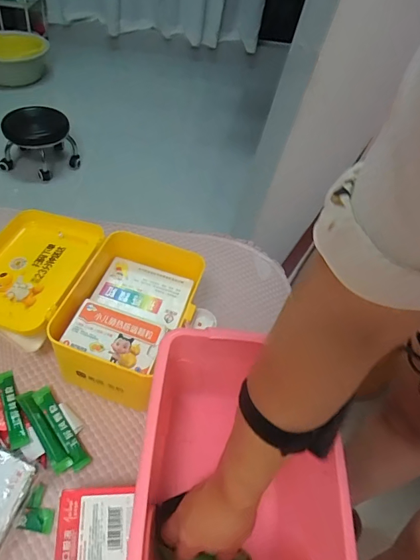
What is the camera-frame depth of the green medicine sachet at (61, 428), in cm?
49.7
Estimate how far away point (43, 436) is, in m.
0.489
